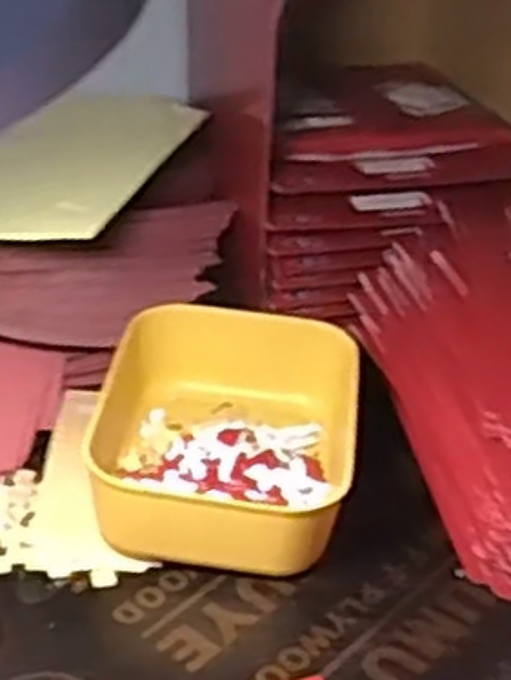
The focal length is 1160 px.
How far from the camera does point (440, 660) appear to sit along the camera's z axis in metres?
0.561

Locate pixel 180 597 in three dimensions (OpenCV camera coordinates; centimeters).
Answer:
(-3.9, 13.4, 59.4)

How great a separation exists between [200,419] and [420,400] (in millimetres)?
141

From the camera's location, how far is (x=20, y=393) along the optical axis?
70.9 cm

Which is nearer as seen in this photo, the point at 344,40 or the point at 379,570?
the point at 379,570

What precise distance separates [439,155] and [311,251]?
12.1 cm

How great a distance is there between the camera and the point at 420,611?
591mm

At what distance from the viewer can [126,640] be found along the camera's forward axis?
1.858ft

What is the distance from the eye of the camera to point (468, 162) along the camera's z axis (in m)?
0.818

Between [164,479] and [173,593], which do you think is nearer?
[173,593]

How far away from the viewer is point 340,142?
87.2 cm

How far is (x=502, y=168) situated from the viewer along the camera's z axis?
80.5cm

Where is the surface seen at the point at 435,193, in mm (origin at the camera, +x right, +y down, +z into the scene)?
(123, -99, 811)

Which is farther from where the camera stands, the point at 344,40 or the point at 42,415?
the point at 344,40

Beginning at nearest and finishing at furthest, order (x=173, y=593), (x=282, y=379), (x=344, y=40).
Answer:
(x=173, y=593) → (x=282, y=379) → (x=344, y=40)

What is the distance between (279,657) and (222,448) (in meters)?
0.152

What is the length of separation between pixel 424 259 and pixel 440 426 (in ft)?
0.462

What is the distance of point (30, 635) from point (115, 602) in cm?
4.7

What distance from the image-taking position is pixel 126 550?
0.611 meters

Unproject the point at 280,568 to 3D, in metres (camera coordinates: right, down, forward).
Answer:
(0.013, 0.119, 0.598)

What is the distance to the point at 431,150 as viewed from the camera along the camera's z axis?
84.3 centimetres

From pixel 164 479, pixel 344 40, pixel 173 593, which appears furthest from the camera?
pixel 344 40

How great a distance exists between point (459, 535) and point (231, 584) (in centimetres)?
13.2
